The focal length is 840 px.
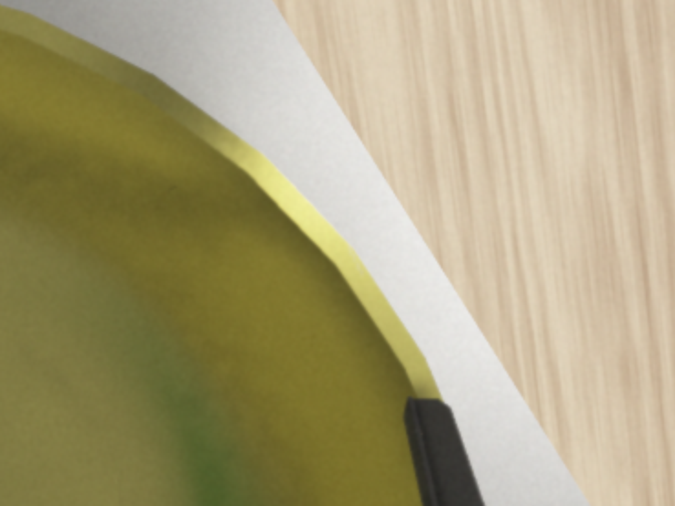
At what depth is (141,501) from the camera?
0.166 m

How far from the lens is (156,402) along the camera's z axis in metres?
0.162

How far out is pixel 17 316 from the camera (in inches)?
6.12

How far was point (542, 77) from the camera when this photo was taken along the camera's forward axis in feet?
0.548

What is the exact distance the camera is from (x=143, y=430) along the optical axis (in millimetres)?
163
